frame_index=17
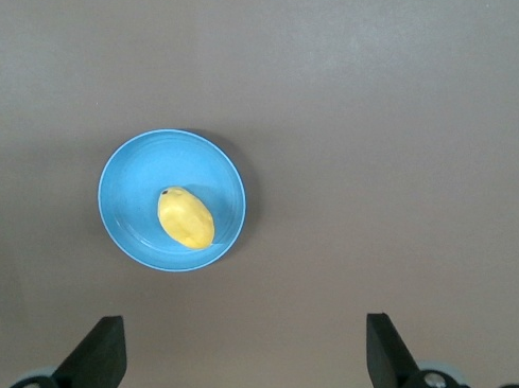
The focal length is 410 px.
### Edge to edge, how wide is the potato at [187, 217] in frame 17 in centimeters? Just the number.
5.9

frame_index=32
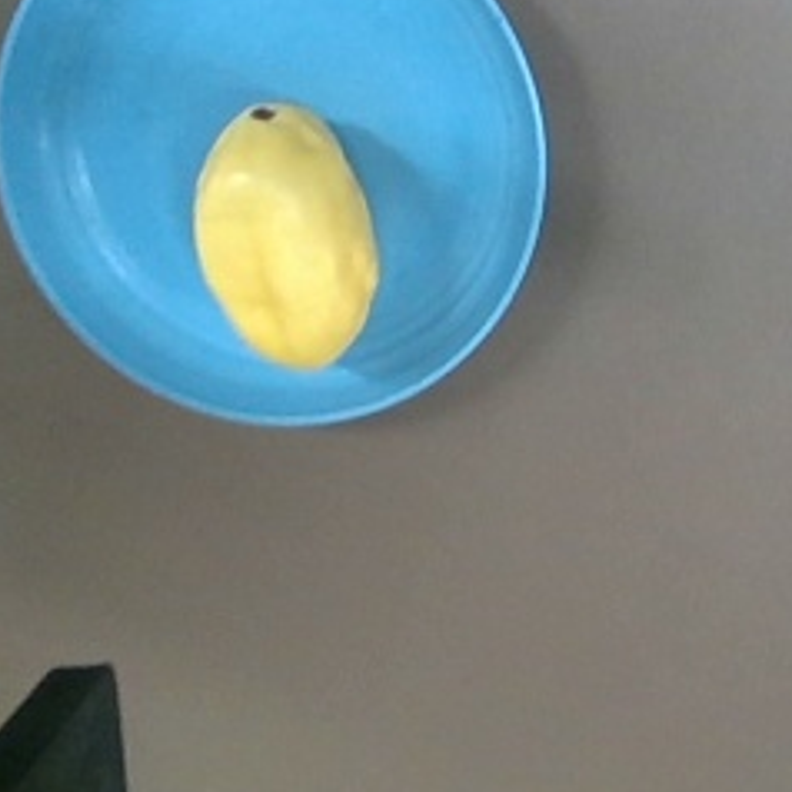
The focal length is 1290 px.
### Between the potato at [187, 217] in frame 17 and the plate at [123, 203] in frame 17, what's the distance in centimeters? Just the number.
11.2

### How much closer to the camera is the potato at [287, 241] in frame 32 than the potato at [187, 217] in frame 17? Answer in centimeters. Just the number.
10.1

